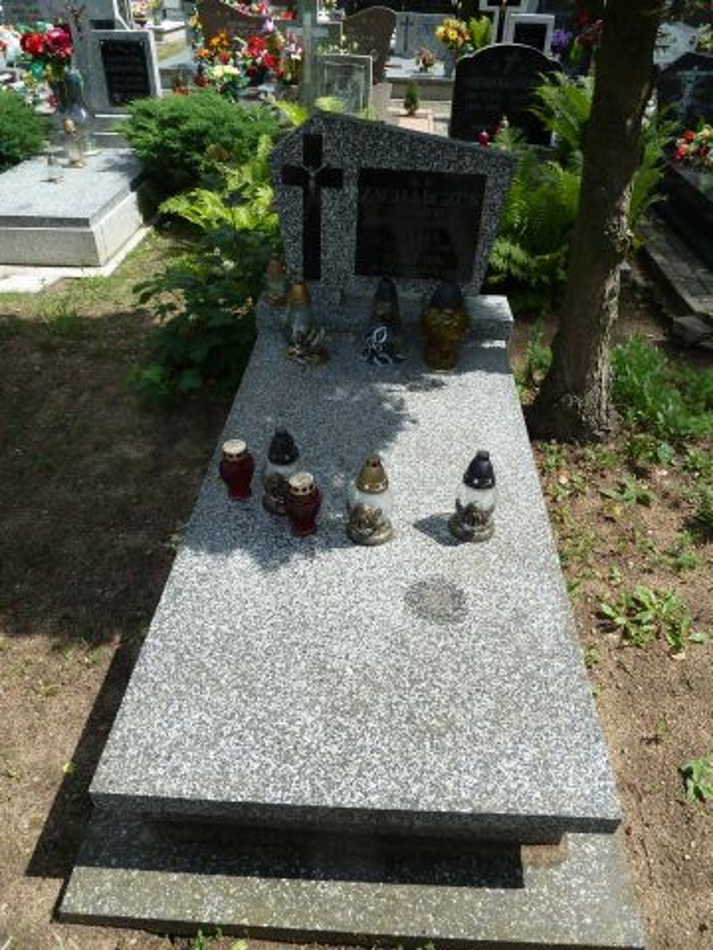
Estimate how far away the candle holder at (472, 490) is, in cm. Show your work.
Edges: (479, 450), (473, 542)
Actual size ≈ 22.5 cm
Apparent size = √((479 - 473)² + (542 - 450)²) = 92 px
Focal length ≈ 690 px
Depth = focal length × actual size / apparent size = 690 × 22.5 / 92 = 168.8 cm
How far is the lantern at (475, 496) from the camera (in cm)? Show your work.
Edges: (478, 450), (470, 542)
Actual size ≈ 22.4 cm
Apparent size = √((478 - 470)² + (542 - 450)²) = 92 px
Depth = focal length × actual size / apparent size = 690 × 22.4 / 92 = 168.0 cm
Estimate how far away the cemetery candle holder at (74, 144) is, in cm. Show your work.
Edges: (67, 116), (77, 167)
Actual size ≈ 38.0 cm
Apparent size = √((77 - 67)² + (167 - 116)²) = 52 px
Depth = focal length × actual size / apparent size = 690 × 38.0 / 52 = 504.2 cm
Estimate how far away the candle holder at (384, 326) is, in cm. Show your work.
Edges: (382, 278), (386, 364)
Actual size ≈ 28.5 cm
Apparent size = √((386 - 382)² + (364 - 278)²) = 86 px
Depth = focal length × actual size / apparent size = 690 × 28.5 / 86 = 228.7 cm
